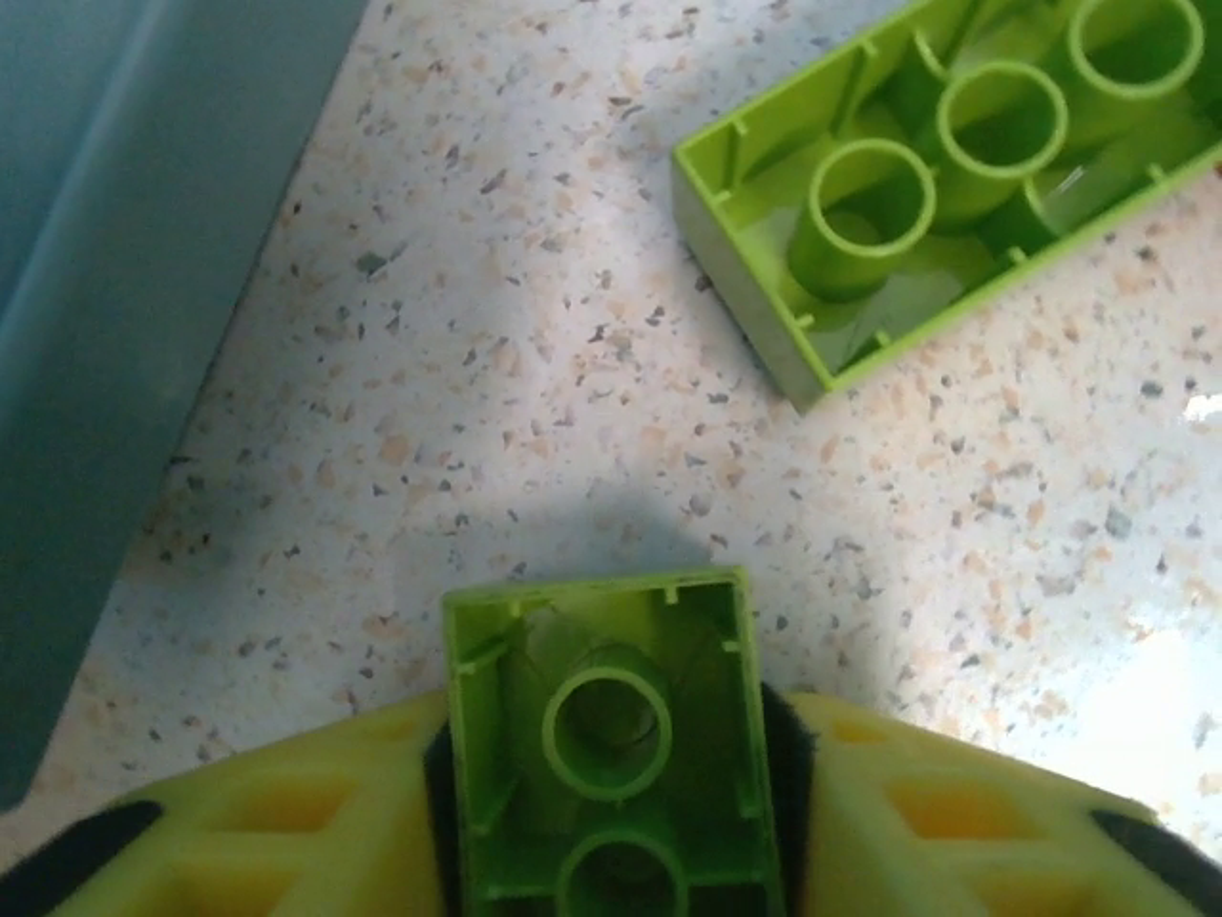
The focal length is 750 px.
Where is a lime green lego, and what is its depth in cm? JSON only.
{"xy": [608, 721], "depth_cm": 9.1}
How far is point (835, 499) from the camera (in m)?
0.096
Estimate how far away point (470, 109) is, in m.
0.107
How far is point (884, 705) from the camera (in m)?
0.093
